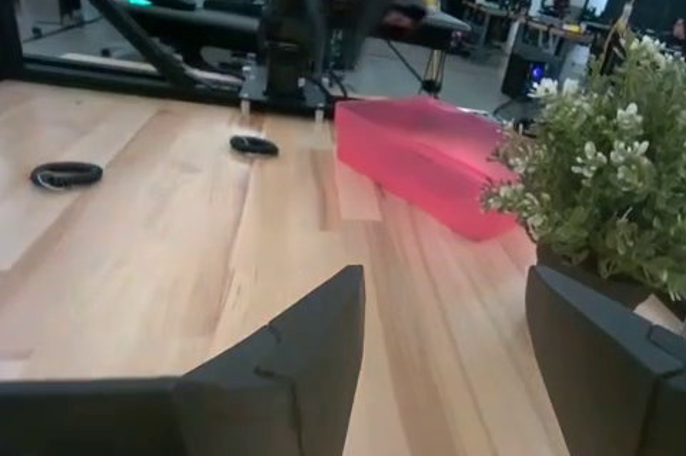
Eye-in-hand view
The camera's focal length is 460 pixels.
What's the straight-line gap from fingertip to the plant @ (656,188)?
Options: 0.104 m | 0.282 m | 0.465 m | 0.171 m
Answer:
0.171 m
